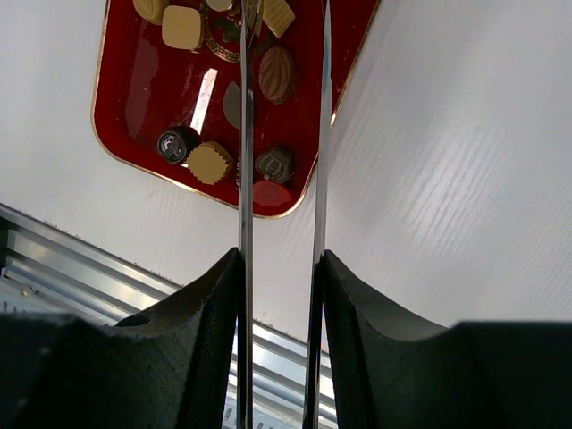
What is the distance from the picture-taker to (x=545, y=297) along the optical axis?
248mm

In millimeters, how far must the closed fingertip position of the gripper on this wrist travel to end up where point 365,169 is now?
123

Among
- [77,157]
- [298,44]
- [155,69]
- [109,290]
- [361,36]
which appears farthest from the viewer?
[109,290]

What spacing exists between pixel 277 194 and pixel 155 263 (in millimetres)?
135

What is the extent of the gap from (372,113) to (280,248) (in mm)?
121

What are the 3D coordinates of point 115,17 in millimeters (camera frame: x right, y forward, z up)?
(-114, 231, 131)

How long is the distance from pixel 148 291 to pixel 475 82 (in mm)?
304

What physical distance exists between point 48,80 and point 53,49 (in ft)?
0.08

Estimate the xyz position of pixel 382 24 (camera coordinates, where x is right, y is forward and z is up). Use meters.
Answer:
(0.060, 0.217, 0.118)

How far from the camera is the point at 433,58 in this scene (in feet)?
0.71

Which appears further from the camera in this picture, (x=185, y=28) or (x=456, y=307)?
(x=456, y=307)

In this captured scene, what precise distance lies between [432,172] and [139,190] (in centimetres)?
22.5

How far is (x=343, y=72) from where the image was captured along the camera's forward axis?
0.726 feet

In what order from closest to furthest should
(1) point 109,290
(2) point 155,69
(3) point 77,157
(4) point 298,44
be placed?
(4) point 298,44, (2) point 155,69, (3) point 77,157, (1) point 109,290

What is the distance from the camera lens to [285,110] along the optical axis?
0.793 ft

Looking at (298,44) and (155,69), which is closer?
(298,44)

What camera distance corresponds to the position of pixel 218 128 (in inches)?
10.01

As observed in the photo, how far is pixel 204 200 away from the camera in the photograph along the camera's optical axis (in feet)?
0.91

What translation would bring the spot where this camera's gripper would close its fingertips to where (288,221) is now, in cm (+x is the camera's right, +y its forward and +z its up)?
(0.3, 12.0, 1.2)

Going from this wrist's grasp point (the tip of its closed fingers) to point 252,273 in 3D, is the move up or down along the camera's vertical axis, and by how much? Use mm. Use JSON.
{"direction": "down", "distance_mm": 30}

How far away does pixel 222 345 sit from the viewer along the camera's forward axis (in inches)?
3.76

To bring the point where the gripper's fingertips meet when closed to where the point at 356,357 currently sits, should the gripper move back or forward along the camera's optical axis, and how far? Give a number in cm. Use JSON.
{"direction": "back", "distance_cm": 7.9}

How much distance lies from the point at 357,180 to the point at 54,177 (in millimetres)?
254

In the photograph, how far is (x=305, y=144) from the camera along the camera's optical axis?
246 millimetres

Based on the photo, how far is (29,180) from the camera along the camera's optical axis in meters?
0.30

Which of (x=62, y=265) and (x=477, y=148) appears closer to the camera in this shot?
(x=477, y=148)

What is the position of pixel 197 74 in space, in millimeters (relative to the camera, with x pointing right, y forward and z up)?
(-64, 246, 98)
